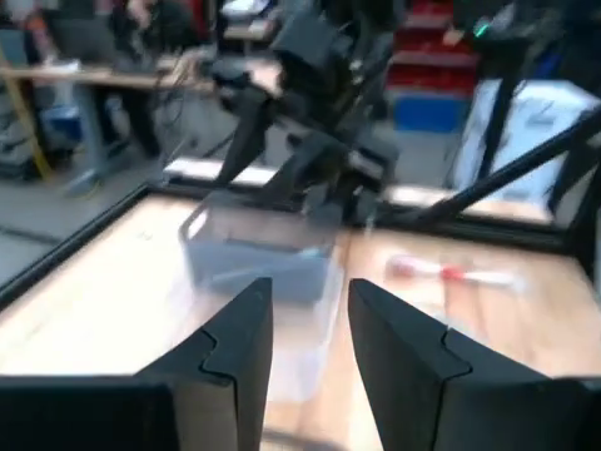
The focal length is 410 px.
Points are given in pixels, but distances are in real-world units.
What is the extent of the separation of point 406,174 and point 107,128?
229.4 centimetres

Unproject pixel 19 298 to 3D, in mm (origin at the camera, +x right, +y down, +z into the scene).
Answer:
(-361, 94, 495)

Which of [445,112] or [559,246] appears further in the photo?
[445,112]

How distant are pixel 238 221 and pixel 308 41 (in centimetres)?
37.3

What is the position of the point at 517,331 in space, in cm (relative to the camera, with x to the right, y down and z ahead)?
(25.8, 12.6, 49.5)

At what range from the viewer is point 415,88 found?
4.04 meters

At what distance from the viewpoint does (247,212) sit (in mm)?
634

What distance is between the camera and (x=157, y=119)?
2.97 meters

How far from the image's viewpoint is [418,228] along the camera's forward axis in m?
0.68

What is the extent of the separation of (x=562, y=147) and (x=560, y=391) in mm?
641

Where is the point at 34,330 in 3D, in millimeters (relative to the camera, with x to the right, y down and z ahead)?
(-312, 123, 452)

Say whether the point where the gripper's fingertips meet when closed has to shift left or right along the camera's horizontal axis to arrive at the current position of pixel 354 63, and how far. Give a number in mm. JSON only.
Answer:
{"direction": "right", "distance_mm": 40}

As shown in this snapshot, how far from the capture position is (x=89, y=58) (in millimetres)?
2284

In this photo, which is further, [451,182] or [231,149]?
[451,182]

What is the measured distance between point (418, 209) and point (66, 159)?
3.25m

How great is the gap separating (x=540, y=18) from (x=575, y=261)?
5.160ft

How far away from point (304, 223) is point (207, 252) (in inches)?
7.60

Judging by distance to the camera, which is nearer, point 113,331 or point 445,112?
point 113,331

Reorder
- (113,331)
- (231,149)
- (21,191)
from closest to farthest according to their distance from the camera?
(231,149)
(113,331)
(21,191)

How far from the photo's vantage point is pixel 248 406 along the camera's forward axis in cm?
7.0

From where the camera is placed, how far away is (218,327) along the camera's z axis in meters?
0.07

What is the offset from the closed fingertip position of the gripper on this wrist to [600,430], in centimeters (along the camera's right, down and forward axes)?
(2.3, -0.2, -7.3)

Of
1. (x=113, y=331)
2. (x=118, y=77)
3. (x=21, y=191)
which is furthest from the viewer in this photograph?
(x=21, y=191)

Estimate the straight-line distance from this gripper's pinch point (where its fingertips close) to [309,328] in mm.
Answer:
382

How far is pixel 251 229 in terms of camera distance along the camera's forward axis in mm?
645

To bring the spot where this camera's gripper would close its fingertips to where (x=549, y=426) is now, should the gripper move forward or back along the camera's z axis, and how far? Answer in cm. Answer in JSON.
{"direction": "back", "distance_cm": 7.0}

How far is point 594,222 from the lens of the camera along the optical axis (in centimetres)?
60.2
